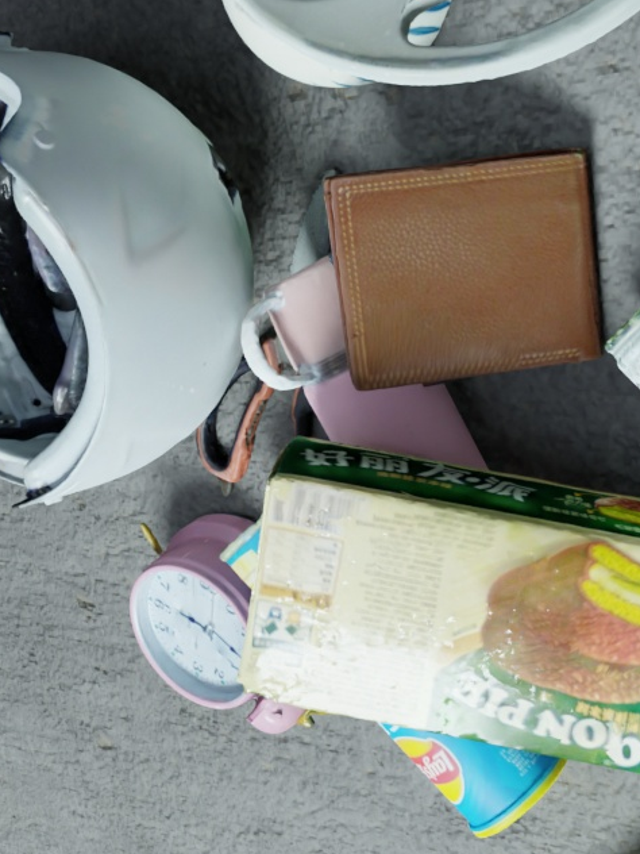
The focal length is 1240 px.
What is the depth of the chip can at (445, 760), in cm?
68.4
